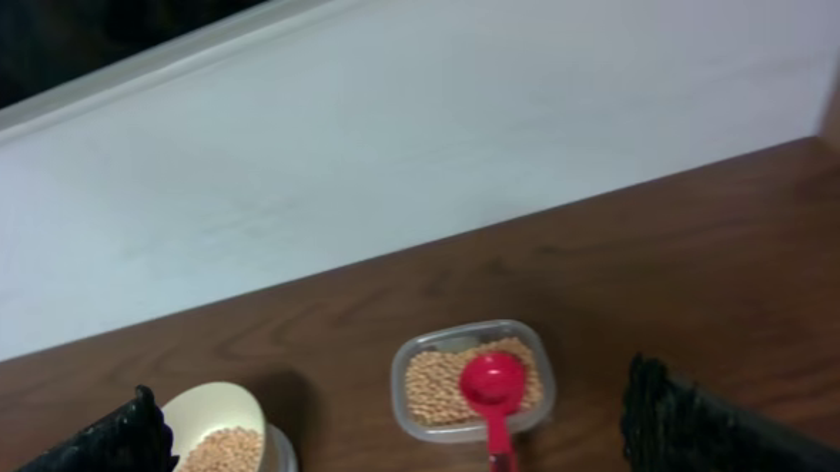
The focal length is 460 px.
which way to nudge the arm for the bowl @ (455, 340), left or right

right

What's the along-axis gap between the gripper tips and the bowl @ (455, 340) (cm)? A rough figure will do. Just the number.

36

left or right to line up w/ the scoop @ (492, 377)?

right

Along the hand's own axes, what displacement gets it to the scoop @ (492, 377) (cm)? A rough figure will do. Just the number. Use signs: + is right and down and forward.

11, 24, 31

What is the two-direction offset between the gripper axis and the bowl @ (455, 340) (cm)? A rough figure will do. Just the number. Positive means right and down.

8, 23

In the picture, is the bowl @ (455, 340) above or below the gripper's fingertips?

above

